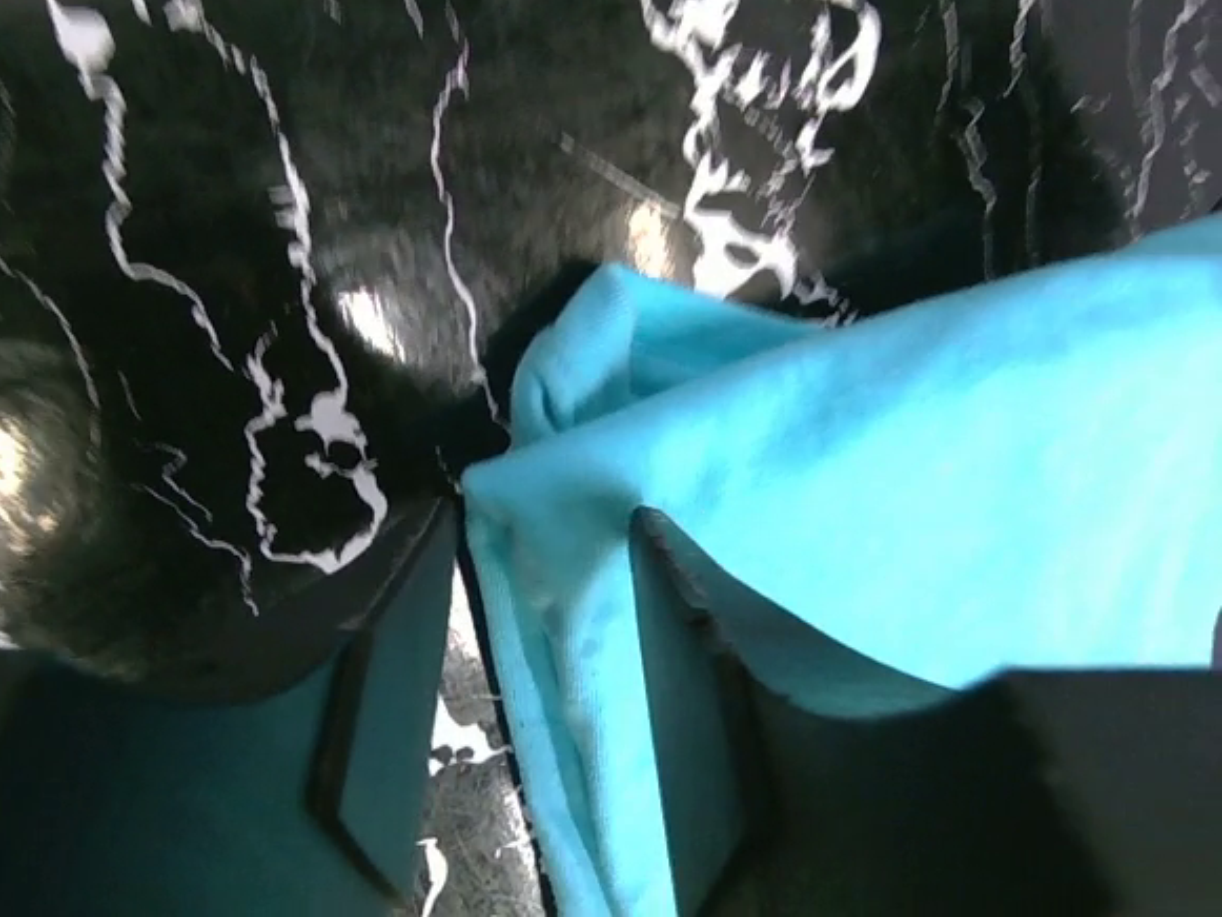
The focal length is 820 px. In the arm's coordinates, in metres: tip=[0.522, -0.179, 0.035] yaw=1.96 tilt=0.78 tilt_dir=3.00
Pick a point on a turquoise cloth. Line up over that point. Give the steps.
Turquoise cloth: at (966, 480)
Going straight down, the gripper lands at: (541, 526)
Offset right in the picture ≈ 0.090 m
Offset up in the picture ≈ 0.003 m
Picture right, in the arm's axes = (cos(yaw), sin(yaw)) = (cos(1.96), sin(1.96)) = (-0.379, 0.925)
Picture up, in the arm's axes = (-sin(yaw), cos(yaw)) = (-0.925, -0.379)
Move = offset right × picture right + offset up × picture up = 0.090 × (-0.379, 0.925) + 0.003 × (-0.925, -0.379) = (-0.037, 0.082) m
Goal = tip + move = (0.522, -0.179) + (-0.037, 0.082) = (0.485, -0.097) m
Length of the move = √((-0.037)² + 0.082²) = 0.090 m
Lined up before moving (within 0.02 m)? 0.090 ≥ 0.02, so no
